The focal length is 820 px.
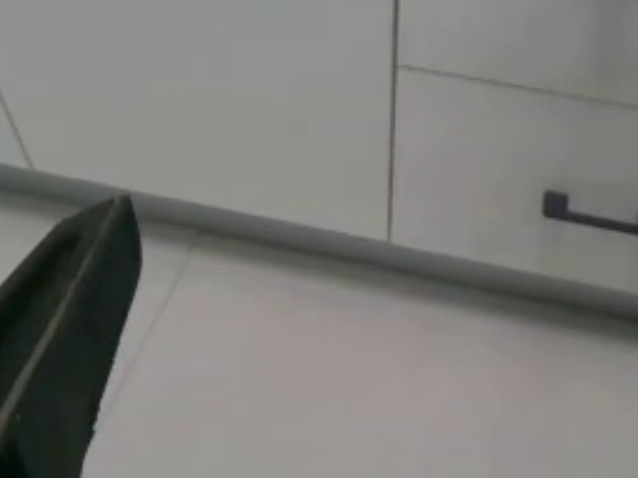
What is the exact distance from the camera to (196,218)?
36.18 inches

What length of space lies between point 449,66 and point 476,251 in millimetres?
212

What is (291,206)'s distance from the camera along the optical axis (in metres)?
0.789

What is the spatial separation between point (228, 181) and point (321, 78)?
0.169 metres

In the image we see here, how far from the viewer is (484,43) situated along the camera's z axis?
23.25 inches

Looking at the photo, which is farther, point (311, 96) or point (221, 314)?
point (221, 314)

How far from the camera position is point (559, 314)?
0.857 metres

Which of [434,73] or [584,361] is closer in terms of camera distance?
[434,73]

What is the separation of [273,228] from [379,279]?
126mm

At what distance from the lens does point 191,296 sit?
87.6cm

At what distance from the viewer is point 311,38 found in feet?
2.075

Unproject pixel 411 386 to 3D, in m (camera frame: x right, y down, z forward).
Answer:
(0.091, 0.147, 0.803)

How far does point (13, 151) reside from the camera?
839 millimetres

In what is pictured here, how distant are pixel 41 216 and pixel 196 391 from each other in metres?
0.305

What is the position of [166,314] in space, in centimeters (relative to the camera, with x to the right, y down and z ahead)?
(-15.9, 7.9, 86.2)

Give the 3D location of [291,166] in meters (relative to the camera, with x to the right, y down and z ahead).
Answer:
(-0.025, -0.065, 0.745)

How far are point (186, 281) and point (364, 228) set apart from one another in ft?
0.718

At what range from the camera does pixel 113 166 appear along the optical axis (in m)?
0.813

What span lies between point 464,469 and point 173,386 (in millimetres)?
291

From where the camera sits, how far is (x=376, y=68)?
636mm
